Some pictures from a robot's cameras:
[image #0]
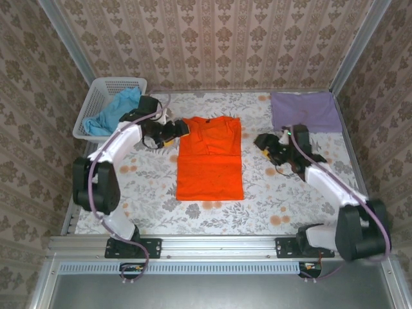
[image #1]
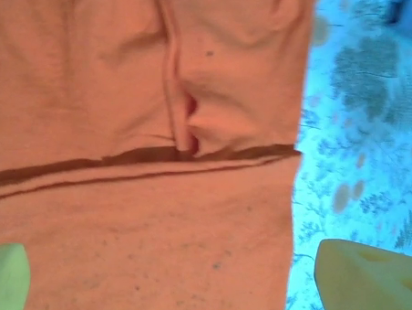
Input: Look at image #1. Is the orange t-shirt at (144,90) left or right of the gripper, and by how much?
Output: 1.6 cm left.
